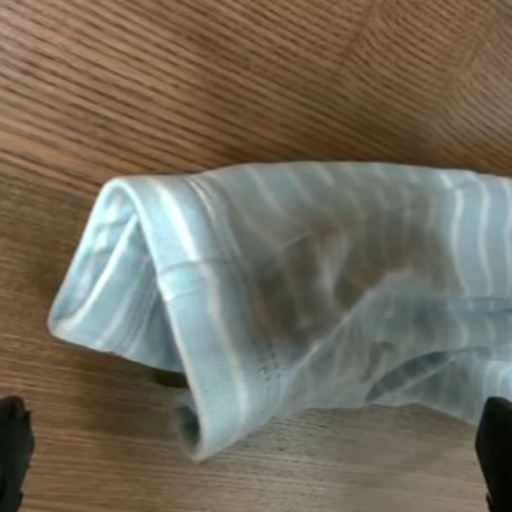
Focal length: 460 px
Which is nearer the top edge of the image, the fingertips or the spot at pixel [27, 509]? the fingertips
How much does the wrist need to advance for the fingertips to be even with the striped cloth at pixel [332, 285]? 6.2cm
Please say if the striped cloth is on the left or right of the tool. right
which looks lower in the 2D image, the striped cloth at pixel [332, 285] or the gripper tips the gripper tips
